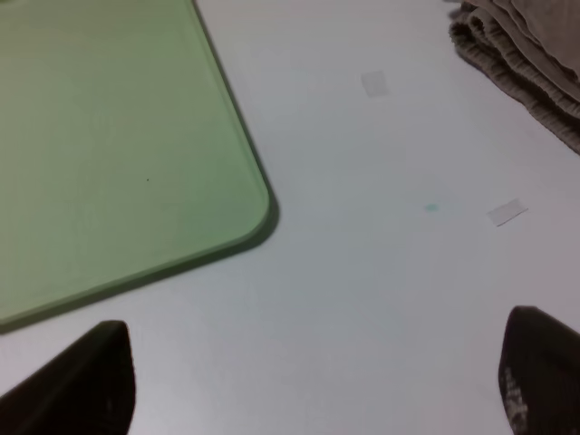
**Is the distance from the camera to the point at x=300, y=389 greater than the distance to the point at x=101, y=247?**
No.

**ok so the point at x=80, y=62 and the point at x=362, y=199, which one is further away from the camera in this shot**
The point at x=80, y=62.

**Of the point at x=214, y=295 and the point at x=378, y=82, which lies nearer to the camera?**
The point at x=214, y=295.

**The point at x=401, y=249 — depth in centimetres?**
About 39.0 cm.

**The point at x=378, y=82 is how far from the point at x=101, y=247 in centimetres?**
About 26.5 cm.

